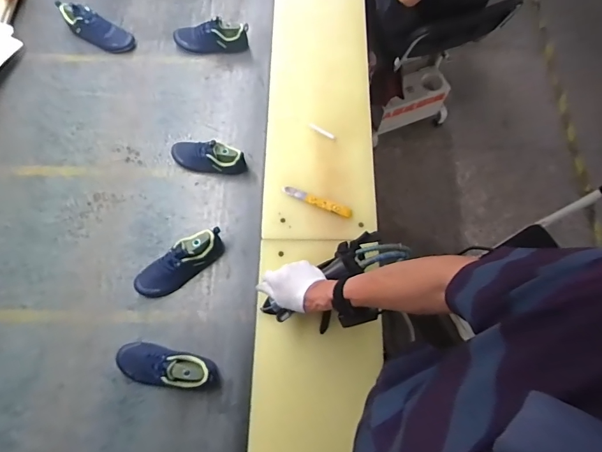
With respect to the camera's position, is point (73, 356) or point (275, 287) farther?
point (73, 356)

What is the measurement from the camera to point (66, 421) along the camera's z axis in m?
0.831

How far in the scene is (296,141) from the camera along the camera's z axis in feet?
3.119

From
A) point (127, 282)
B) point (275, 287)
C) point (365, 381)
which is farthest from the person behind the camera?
point (127, 282)

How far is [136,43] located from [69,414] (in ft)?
3.161

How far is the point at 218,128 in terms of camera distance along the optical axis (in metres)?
1.023

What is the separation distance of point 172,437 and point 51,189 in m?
0.656

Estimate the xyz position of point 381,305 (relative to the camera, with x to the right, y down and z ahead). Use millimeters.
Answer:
(128, 123, 601)

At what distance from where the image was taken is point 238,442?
0.825 m

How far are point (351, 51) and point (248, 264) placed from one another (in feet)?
2.017

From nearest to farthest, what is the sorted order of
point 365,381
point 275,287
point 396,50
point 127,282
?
point 275,287
point 365,381
point 127,282
point 396,50

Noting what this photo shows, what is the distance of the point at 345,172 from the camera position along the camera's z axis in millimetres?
931

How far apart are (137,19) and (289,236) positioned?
0.850m

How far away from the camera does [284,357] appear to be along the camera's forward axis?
0.823 metres

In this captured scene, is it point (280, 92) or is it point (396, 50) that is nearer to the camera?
point (280, 92)

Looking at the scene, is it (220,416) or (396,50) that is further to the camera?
(396,50)

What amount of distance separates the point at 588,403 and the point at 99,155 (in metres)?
1.084

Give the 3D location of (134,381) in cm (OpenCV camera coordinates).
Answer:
(-34.9, 32.7, 84.2)

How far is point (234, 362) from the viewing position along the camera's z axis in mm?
863

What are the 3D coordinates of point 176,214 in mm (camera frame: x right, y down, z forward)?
(-307, -30, 958)

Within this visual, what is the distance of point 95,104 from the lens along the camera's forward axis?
3.453 ft

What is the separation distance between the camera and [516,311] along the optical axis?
290 millimetres

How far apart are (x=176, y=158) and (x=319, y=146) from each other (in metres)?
0.366
